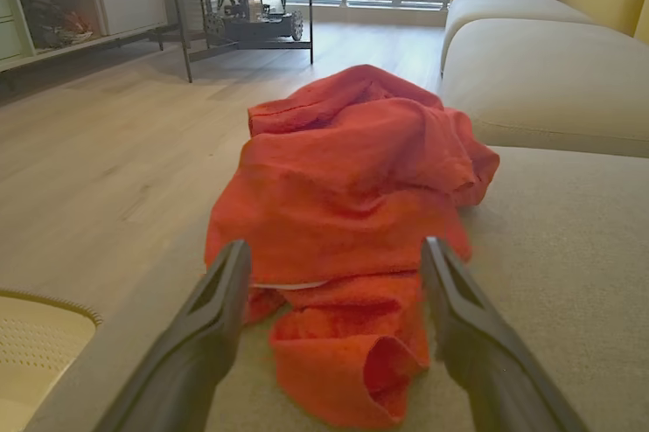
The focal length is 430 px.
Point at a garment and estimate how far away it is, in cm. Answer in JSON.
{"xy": [349, 213], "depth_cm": 24.0}
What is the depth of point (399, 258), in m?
0.242
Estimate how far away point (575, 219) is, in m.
0.341
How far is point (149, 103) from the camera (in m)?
1.813
